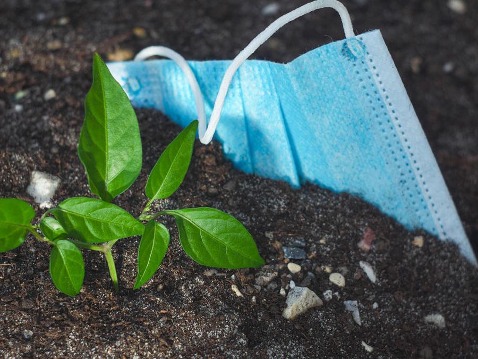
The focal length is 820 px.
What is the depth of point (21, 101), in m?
0.356
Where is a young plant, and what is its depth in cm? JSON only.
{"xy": [101, 215], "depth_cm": 26.7}
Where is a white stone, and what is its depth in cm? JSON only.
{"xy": [300, 302], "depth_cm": 29.9}
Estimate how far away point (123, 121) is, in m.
0.280
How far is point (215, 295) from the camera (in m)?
0.296
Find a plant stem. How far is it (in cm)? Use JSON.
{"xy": [111, 269], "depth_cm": 28.6}
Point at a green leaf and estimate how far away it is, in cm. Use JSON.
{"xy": [108, 136], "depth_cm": 27.9}
